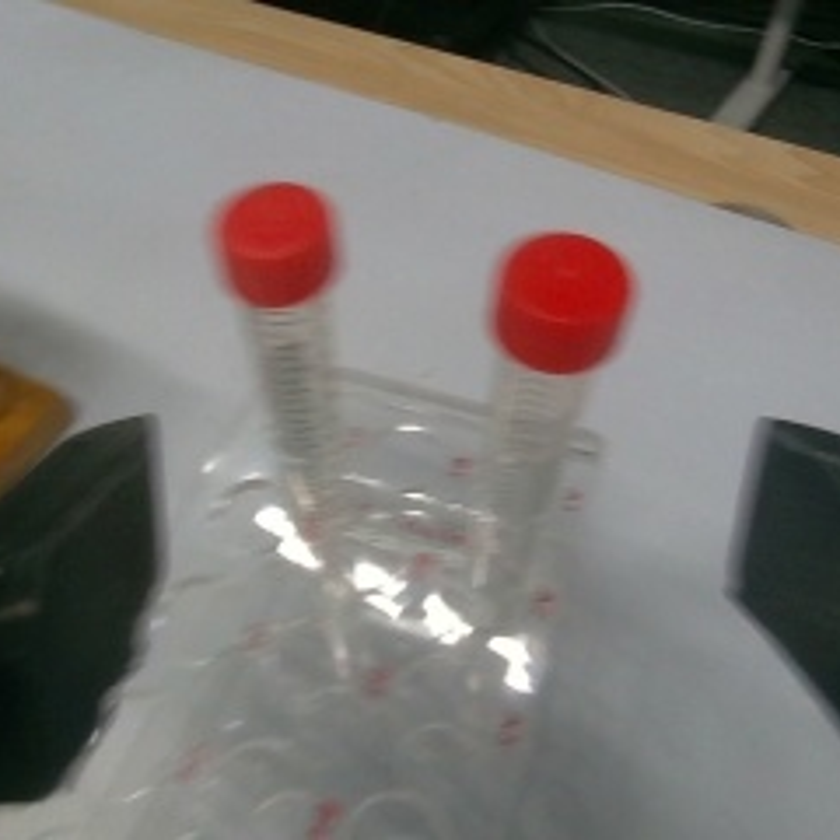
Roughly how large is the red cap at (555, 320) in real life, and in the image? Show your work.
Real span: about 2.1 cm
Edges: (539, 369), (583, 237)
Apparent span = sqrt((583 - 539)^2 + (369 - 237)^2) = 139 px
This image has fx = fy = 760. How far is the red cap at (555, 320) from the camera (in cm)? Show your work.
Depth = focal length * real span / apparent span = 760 * 2.1 / 139 = 11.5 cm
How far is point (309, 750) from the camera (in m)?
0.193
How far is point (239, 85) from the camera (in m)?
0.405
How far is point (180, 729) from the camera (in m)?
0.199
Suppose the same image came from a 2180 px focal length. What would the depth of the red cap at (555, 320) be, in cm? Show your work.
Depth = focal length * real span / apparent span = 2180 * 2.1 / 139 = 32.9 cm
